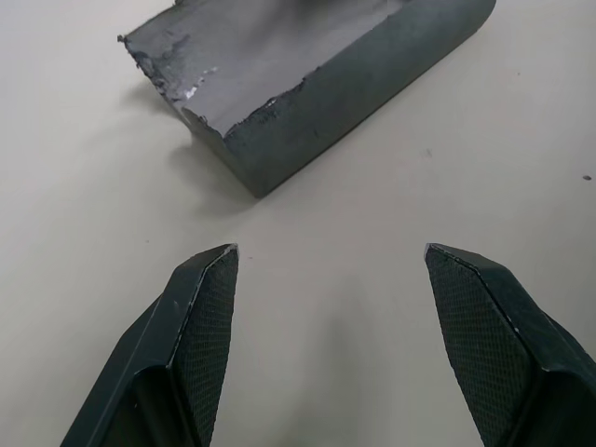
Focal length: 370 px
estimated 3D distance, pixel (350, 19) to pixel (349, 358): 14.9cm
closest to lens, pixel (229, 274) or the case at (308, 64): Pixel (229, 274)
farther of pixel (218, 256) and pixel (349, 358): Pixel (349, 358)
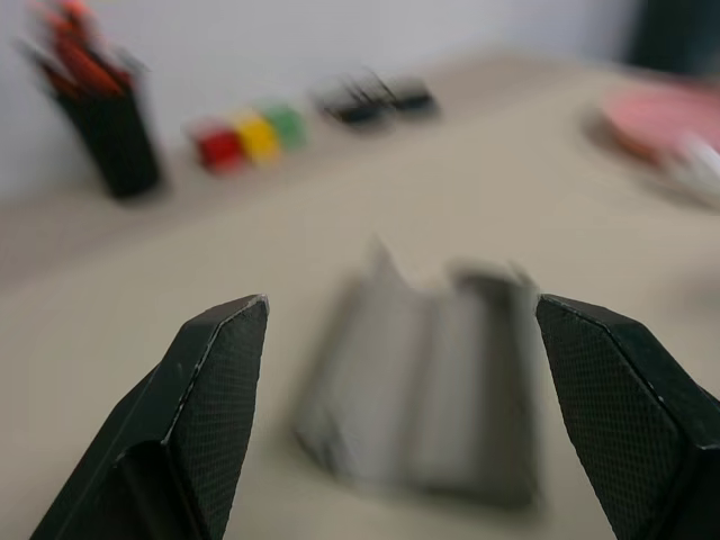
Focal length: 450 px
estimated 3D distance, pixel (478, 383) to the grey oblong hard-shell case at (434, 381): 2.5cm
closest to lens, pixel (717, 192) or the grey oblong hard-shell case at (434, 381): The grey oblong hard-shell case at (434, 381)
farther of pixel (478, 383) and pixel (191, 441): Pixel (478, 383)
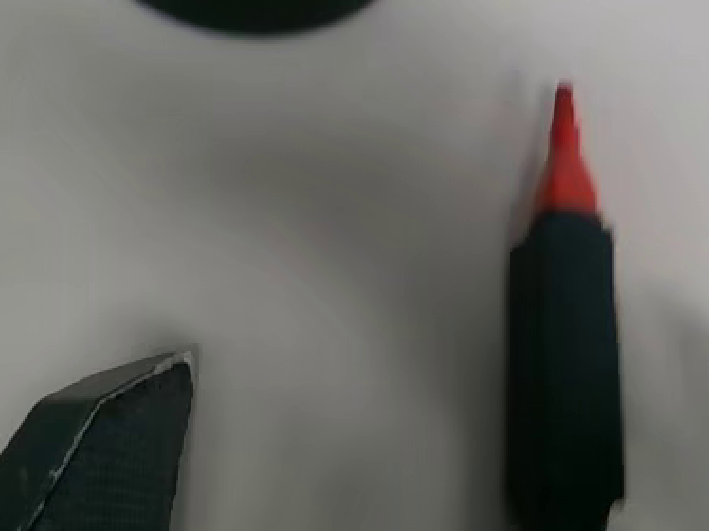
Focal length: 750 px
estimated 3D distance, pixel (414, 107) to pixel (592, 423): 6.4cm
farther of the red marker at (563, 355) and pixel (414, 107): Pixel (414, 107)
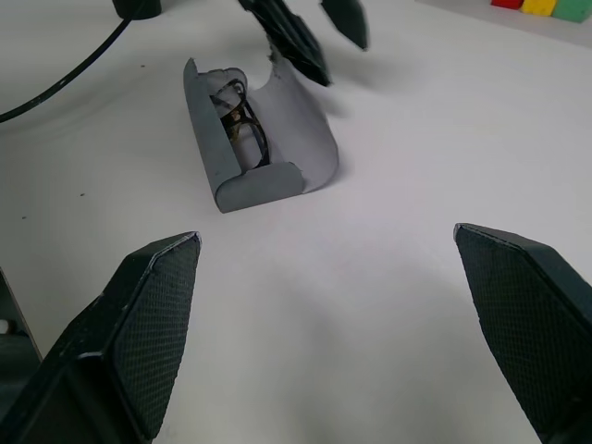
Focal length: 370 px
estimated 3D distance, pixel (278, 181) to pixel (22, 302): 15.6cm
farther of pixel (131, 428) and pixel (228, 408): Pixel (228, 408)
